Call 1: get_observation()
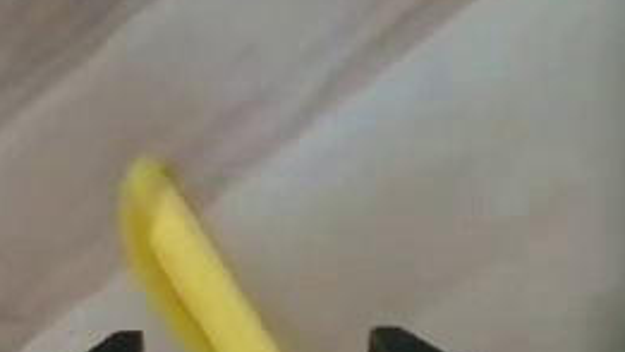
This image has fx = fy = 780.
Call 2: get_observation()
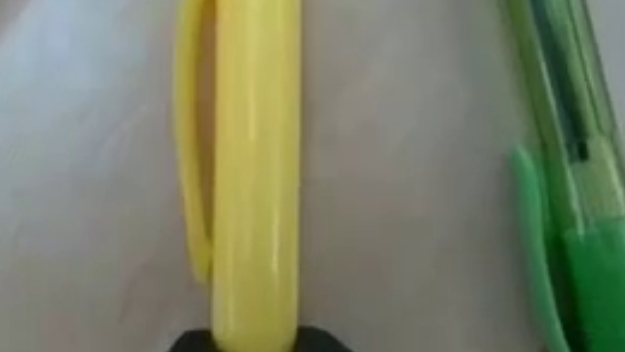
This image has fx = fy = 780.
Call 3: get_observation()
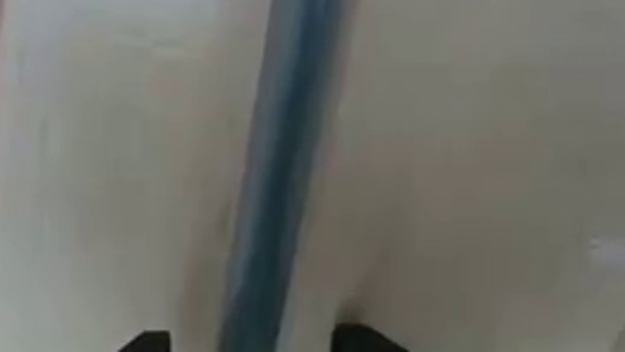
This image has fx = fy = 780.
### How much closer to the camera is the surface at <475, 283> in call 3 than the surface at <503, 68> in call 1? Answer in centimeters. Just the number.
7.3

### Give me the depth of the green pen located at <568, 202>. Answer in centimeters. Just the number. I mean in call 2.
10.0

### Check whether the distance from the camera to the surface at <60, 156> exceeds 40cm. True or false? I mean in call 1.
False.

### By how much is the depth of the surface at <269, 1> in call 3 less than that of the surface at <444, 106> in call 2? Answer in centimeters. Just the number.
2.1

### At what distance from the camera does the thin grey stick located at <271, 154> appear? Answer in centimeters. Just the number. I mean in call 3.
8.7

